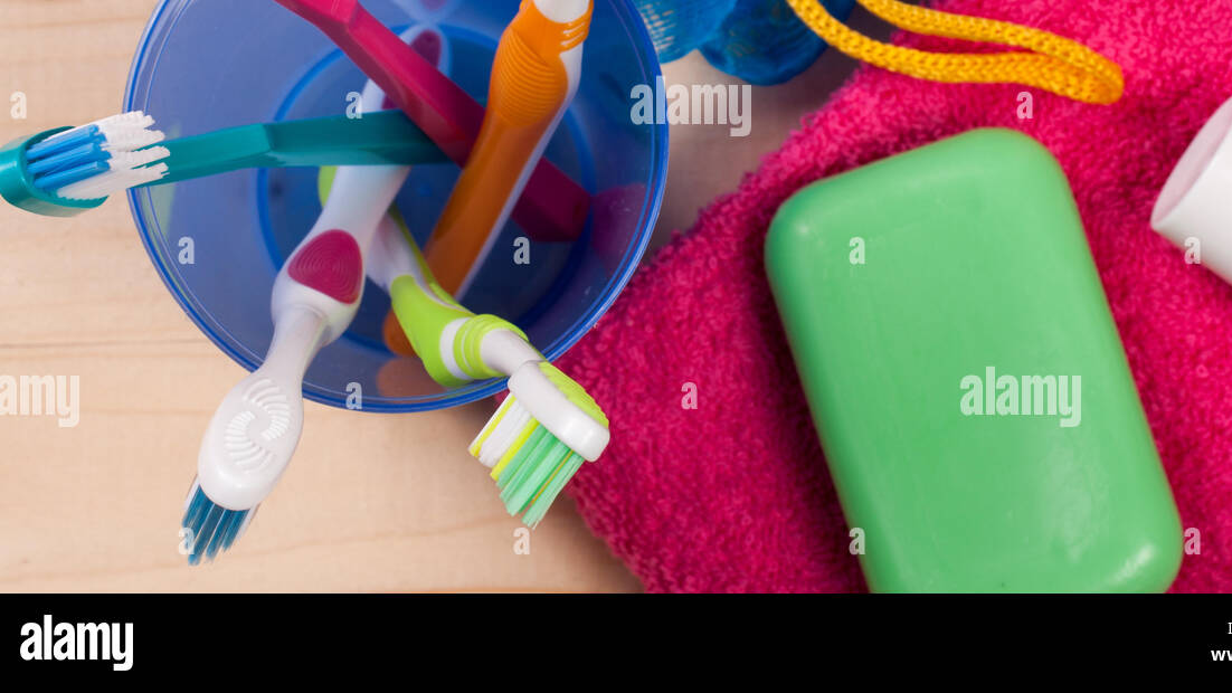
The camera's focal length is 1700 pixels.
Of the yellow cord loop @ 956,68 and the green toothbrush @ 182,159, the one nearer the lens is the green toothbrush.
